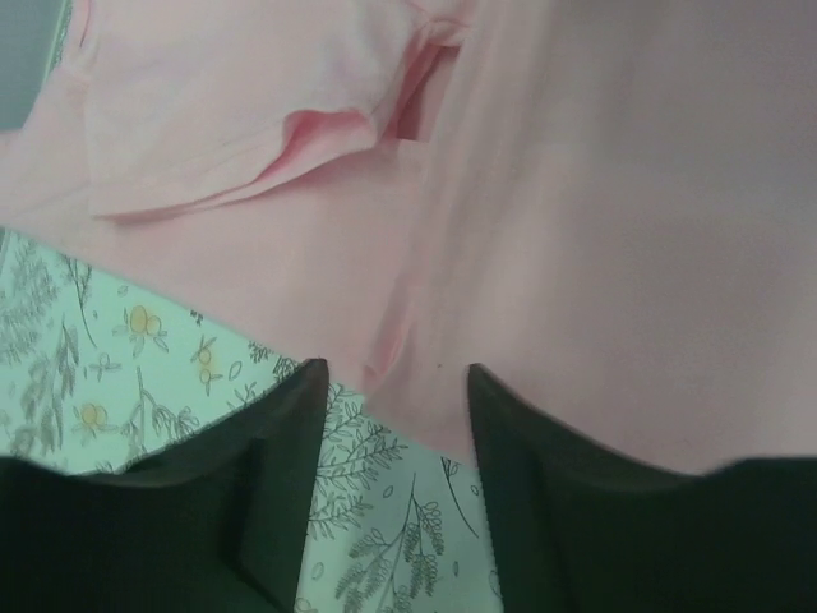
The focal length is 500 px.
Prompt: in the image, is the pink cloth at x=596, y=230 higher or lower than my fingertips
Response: higher

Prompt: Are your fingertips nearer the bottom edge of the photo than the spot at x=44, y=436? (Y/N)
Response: N

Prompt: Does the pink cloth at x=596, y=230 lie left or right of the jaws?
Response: right

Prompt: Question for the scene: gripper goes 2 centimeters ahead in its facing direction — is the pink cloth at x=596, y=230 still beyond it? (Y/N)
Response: Y

